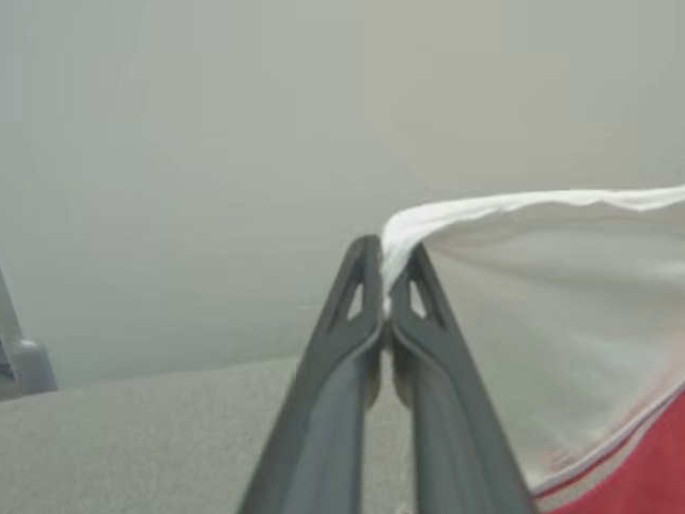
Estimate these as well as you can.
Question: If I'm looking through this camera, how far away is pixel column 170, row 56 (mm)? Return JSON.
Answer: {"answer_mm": 549}

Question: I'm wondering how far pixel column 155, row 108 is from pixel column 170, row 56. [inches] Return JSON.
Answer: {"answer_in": 2.4}

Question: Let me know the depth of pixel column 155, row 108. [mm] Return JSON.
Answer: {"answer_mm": 577}

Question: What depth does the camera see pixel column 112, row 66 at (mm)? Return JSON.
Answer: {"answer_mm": 546}

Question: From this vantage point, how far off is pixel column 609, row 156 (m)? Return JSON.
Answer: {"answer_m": 0.708}

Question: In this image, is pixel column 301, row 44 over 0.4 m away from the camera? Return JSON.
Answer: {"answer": true}

